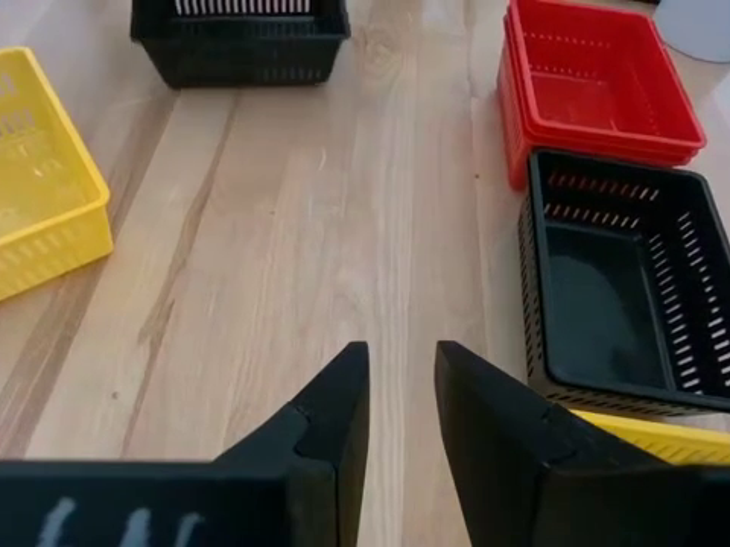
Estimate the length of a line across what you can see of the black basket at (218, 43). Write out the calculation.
True size ≈ 13.8 cm
Edge pixels: (142, 44), (339, 44)
Apparent size = 339 − 142 = 197 px
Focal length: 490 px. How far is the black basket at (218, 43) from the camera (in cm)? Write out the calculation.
Depth = focal length × true size ÷ apparent size = 490 × 13.8 ÷ 197 = 34.3 cm
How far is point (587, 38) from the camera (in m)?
0.395
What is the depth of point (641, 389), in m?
0.222
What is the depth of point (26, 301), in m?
0.276
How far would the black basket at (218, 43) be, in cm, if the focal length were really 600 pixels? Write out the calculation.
Depth = focal length × true size ÷ apparent size = 600 × 13.8 ÷ 197 = 42.0 cm
